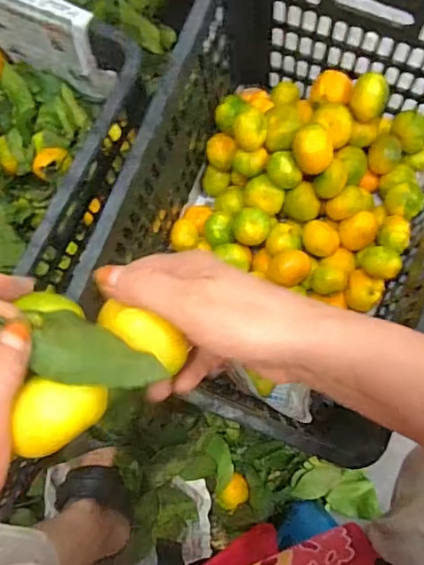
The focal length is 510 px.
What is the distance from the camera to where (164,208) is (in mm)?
678

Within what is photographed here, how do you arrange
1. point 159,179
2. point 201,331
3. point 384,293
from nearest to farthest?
point 201,331 < point 159,179 < point 384,293

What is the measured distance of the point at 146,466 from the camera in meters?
0.68

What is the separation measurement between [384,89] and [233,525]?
2.027 ft

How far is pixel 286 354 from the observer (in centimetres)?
24.5

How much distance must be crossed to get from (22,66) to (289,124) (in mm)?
375

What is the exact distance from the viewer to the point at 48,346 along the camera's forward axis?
0.853 ft

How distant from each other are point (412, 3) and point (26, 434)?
587 millimetres

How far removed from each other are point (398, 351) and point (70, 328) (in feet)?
0.54

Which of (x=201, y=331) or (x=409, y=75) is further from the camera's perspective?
(x=409, y=75)

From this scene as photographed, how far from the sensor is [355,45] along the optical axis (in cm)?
65.8

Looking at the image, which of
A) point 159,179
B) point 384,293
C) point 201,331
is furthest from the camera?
point 384,293

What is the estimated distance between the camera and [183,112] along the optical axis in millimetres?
624

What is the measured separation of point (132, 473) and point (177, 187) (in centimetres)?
39.1

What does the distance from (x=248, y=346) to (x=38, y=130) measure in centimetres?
60.6

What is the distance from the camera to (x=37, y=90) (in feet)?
2.43

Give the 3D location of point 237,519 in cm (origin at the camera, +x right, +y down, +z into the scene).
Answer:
(3.7, 33.7, 69.5)

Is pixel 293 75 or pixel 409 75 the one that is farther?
pixel 293 75

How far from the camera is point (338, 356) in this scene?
0.24 meters

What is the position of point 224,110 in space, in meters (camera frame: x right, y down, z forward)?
(0.018, -0.227, 0.710)

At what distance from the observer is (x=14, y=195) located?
72.9 cm

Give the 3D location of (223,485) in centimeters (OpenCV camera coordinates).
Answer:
(1.7, 29.2, 70.6)

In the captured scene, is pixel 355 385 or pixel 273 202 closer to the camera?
pixel 355 385
